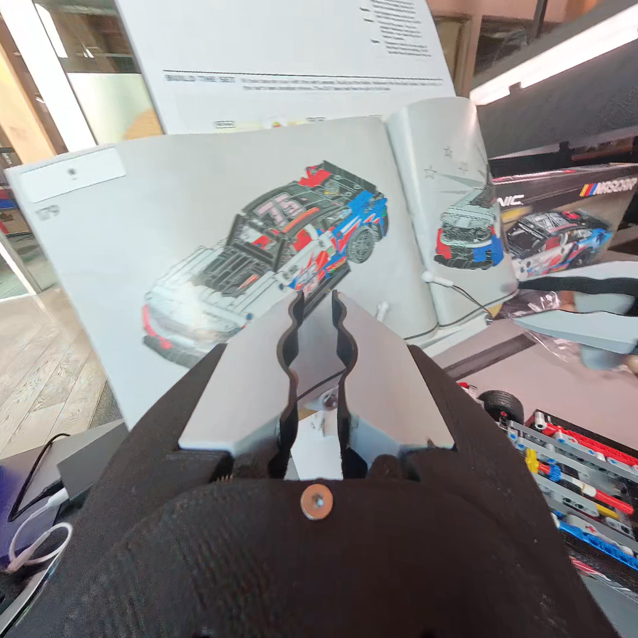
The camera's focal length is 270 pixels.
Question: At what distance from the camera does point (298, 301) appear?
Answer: 4.8 in

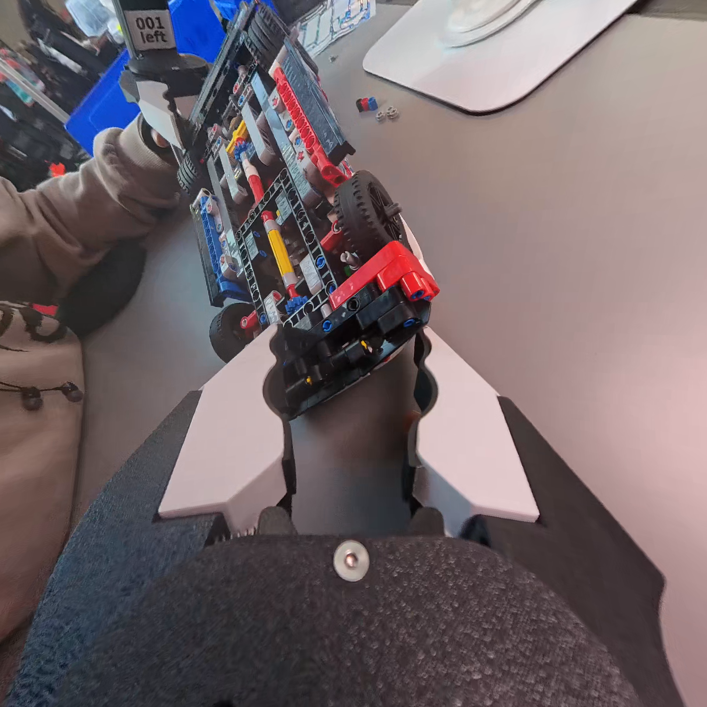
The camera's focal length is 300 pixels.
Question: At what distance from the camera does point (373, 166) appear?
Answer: 9.9 in

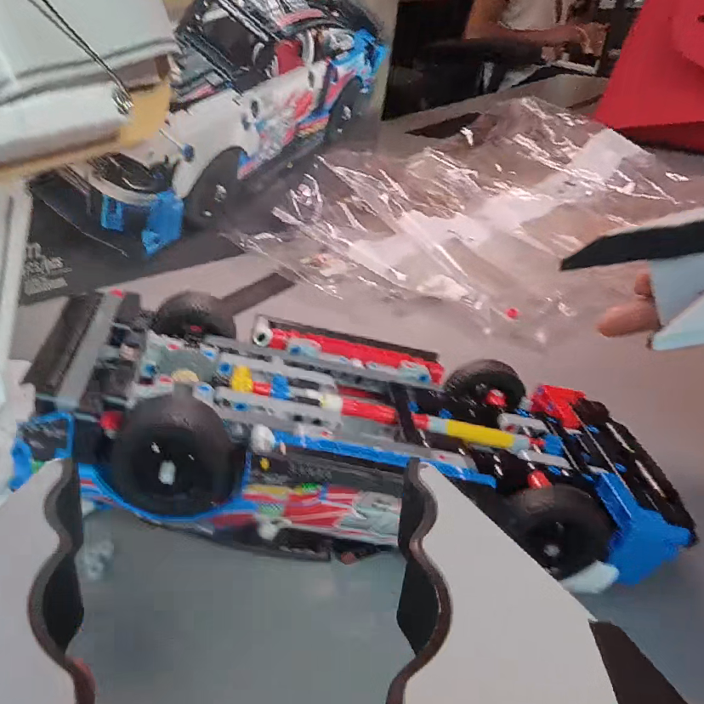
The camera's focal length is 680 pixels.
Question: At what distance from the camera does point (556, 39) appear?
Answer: 104.9 in

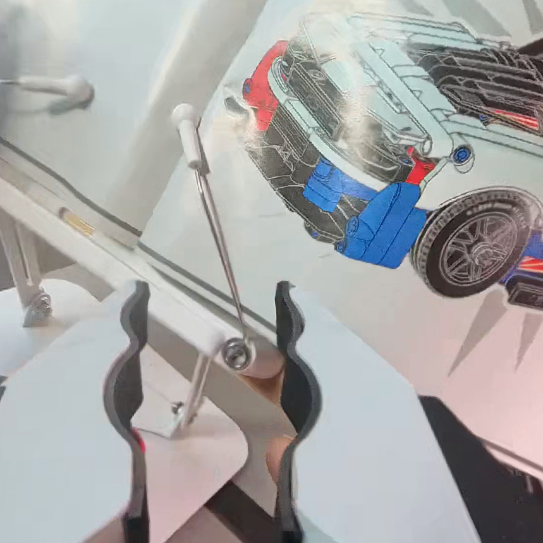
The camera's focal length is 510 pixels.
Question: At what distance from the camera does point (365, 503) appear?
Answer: 2.8 in

